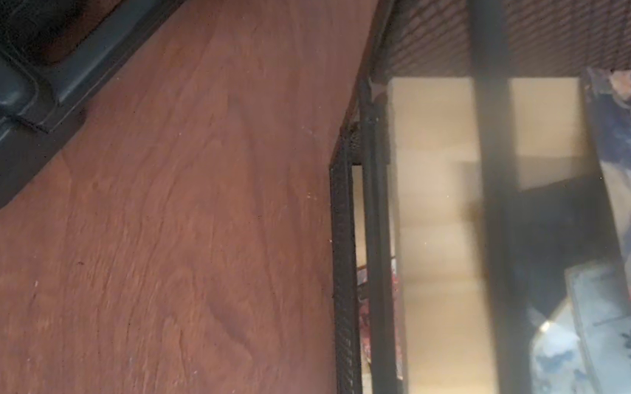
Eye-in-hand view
Tell me the distance from the viewpoint to the surface at (92, 191).
30.1 centimeters
How distant is the surface at (296, 172) from the surface at (618, 268)?
19.8 centimeters
Can you tell me whether the surface at (622, 222) or the surface at (296, 172) is closer to the camera?
the surface at (622, 222)
Give me the range from the camera to the surface at (618, 268).
13.0 centimeters
Next: the surface at (241, 210) or the surface at (570, 393), which is closer to the camera?
the surface at (570, 393)
need distance the surface at (570, 393) to the surface at (622, 222)
4.7 centimeters
Tell me the distance from the viewpoint to the surface at (608, 167).
13.0 centimeters
Report the point-to-point distance between the surface at (241, 210) and the surface at (608, 167).
21.1 centimeters
